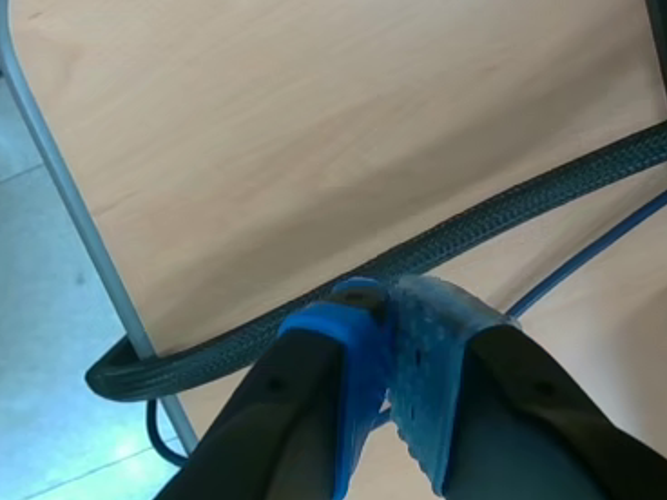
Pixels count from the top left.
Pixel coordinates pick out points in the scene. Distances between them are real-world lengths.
### How distant is point (332, 176) from point (330, 218)?
0.7 inches

### From where this photo was taken, how far away is point (272, 259)?
11.4 inches

### am i right that point (332, 176) is further from camera than point (8, 383)
(yes/no)
No

### Is the separation between point (69, 58) and the camera under 5 inches? (yes/no)
No

